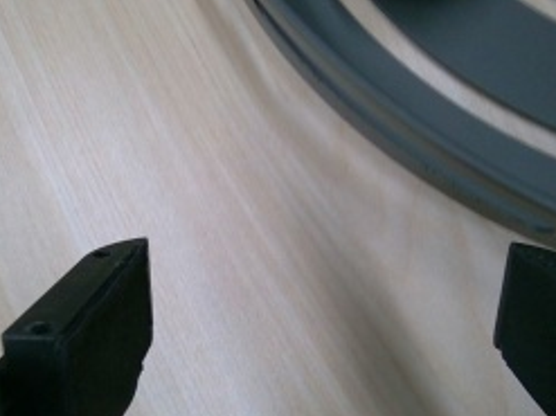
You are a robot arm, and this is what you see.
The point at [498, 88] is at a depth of 0.161 m.
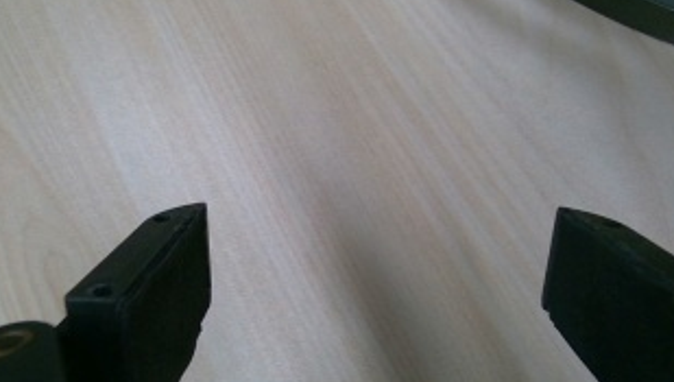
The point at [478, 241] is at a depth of 0.139 m.
